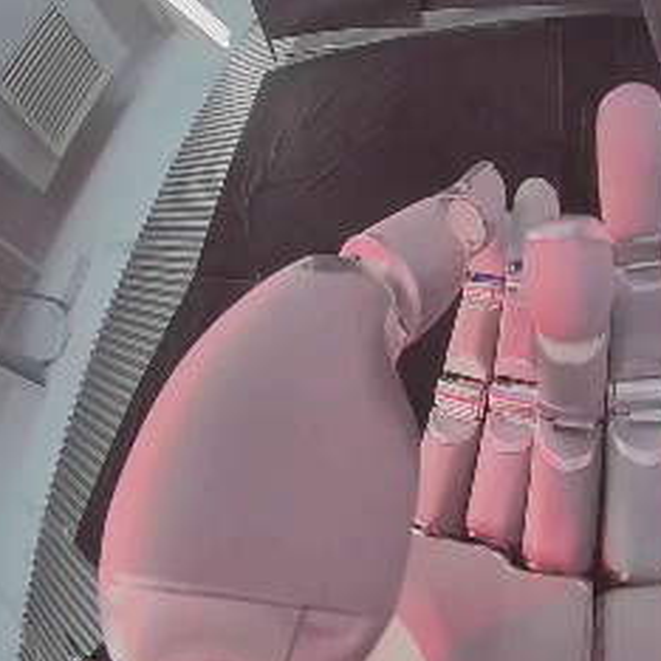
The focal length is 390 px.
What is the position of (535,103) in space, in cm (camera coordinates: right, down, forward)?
(50.7, -46.6, 81.4)

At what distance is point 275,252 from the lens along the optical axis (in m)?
1.050

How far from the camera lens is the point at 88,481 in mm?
1052

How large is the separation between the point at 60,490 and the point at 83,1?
6.092 ft

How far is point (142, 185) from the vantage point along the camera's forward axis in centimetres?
152.5

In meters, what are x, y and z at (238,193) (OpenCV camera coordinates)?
(-0.310, -0.359, 1.239)

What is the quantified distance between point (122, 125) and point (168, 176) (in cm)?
68.0

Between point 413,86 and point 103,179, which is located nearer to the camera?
point 413,86

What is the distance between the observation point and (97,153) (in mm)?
1821

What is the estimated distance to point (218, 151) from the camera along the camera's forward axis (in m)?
1.404

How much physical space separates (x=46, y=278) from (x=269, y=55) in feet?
4.304

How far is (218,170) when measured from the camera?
53.13 inches

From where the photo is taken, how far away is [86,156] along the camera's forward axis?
1832 mm

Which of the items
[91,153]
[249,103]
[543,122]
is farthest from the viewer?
[91,153]

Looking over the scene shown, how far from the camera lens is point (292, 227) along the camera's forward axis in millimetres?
1053

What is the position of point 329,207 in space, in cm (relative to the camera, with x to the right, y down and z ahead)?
(-0.7, -26.4, 101.6)

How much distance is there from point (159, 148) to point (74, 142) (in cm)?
69.8

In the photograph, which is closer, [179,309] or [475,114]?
[475,114]

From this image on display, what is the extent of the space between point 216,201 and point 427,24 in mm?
881

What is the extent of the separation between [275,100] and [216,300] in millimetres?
690

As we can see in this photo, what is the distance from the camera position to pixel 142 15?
2068mm

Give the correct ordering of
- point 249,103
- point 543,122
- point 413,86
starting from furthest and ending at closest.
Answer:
1. point 249,103
2. point 413,86
3. point 543,122

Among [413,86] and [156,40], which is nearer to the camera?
[413,86]
